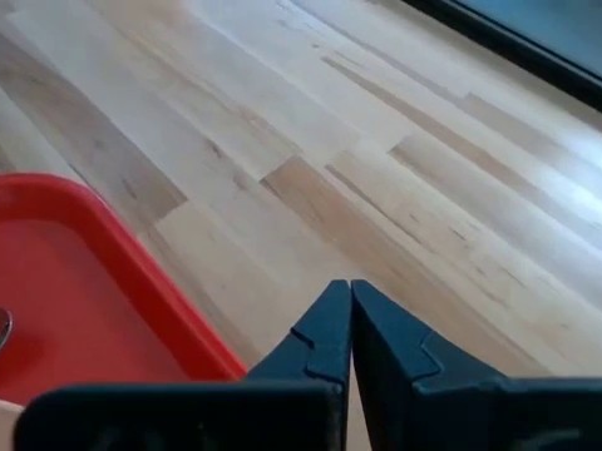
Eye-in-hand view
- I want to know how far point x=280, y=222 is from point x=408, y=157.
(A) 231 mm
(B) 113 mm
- B
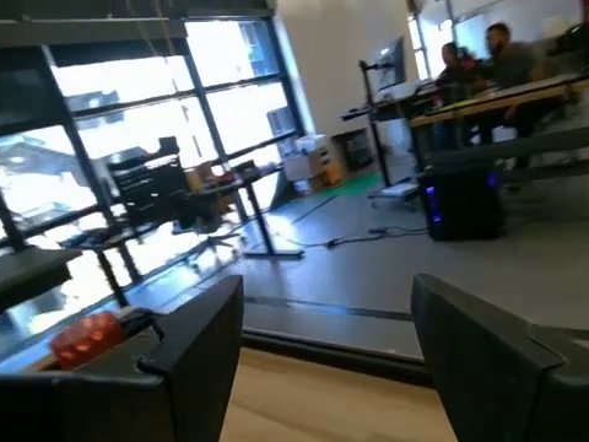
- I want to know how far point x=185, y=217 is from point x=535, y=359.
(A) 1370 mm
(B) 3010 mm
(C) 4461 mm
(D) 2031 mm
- B
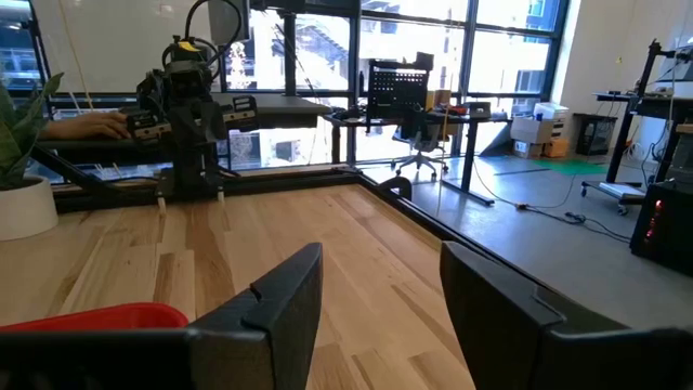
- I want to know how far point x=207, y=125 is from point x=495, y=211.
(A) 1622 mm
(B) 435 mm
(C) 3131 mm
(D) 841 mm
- C
